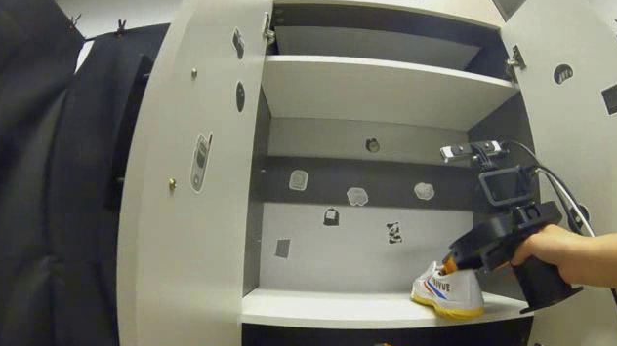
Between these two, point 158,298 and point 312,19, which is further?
point 312,19

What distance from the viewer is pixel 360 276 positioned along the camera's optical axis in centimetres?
65.5

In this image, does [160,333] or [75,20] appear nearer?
[160,333]

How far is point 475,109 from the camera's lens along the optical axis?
0.602 metres

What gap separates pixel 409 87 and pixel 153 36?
1027 mm

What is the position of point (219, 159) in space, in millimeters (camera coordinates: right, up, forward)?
(-88, 17, 300)

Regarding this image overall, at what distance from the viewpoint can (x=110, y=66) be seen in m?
0.954

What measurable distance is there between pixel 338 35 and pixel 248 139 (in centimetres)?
41.4

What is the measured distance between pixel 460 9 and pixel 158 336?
2.514ft

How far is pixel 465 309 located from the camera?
1.093ft

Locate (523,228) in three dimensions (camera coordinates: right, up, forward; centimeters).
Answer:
(24.1, -6.1, 28.3)

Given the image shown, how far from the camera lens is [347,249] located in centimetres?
66.8

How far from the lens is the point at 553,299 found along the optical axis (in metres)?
0.236

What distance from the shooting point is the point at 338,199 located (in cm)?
69.2

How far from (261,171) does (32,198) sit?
2.222ft

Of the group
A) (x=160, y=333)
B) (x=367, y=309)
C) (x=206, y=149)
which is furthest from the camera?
(x=367, y=309)

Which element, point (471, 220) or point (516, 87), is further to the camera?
point (471, 220)

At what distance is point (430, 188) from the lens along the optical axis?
27.58 inches

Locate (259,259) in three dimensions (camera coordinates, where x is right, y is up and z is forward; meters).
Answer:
(-0.106, -0.209, 0.636)

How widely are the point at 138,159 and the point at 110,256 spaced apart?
85.1 cm

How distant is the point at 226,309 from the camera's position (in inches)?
12.25

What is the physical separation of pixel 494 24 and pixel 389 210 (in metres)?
0.546

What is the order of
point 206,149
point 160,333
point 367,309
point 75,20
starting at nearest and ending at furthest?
point 160,333 → point 206,149 → point 367,309 → point 75,20
